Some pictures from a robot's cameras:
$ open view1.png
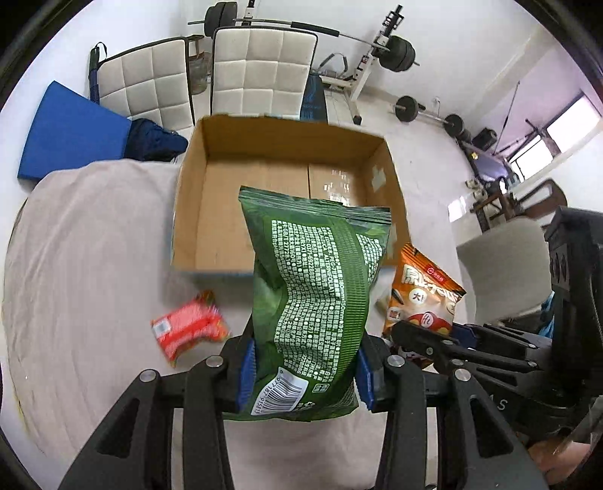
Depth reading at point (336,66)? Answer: around 1.465 m
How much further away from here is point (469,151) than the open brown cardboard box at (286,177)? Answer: around 1.529 m
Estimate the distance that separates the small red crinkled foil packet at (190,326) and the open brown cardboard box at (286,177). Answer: around 0.299 m
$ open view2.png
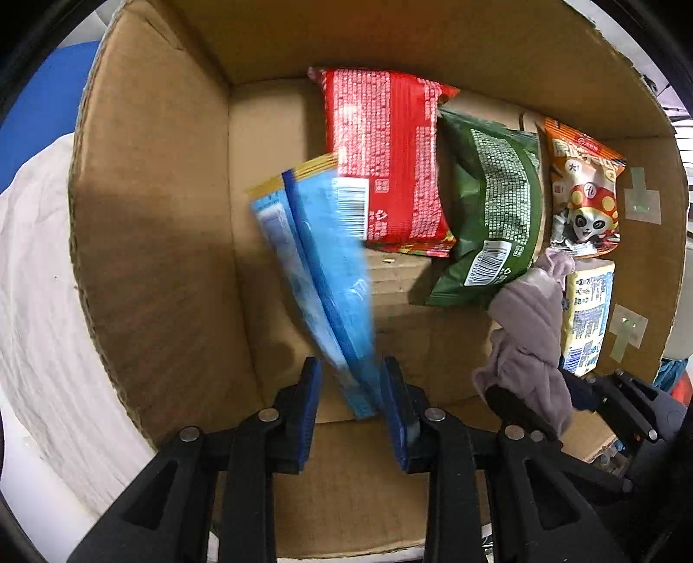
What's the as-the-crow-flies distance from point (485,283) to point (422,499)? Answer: around 0.122 m
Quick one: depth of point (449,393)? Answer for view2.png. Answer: around 0.172 m
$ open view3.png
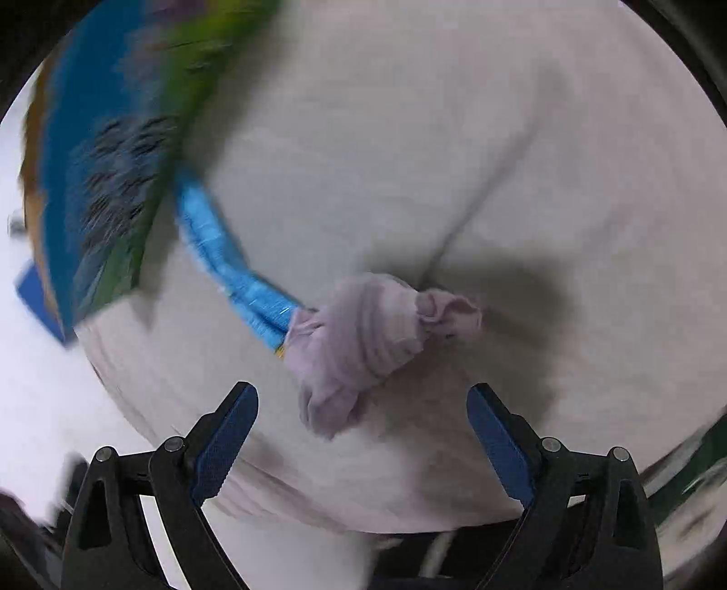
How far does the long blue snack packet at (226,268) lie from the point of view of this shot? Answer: around 0.165 m
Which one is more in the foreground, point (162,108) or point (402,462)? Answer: point (162,108)
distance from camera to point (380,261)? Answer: around 0.145 m
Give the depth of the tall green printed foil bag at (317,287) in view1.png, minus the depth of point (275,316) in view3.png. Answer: -0.085 m
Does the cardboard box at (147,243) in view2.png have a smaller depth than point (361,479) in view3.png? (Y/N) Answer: Y
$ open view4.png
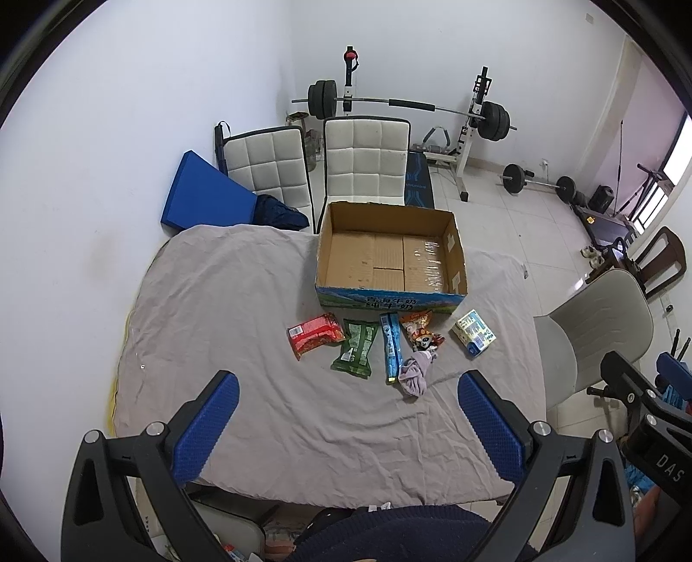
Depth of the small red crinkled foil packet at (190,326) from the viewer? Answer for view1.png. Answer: around 0.294 m
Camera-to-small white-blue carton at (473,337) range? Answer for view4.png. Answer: around 0.559 m
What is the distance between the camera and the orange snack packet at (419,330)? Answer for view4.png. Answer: around 0.593 m
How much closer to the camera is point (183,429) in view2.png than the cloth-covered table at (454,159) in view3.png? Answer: 0.050 m
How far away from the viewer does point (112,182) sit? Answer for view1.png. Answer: around 0.317 m
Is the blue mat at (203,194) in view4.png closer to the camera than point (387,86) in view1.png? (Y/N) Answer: Y
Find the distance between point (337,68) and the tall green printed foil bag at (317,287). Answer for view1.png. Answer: around 2.146 m
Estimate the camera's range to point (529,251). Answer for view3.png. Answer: around 0.117 m
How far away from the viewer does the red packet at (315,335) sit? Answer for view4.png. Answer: around 0.578 m
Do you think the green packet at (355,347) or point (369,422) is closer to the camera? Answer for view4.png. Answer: point (369,422)
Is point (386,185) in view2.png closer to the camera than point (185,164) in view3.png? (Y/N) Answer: Y
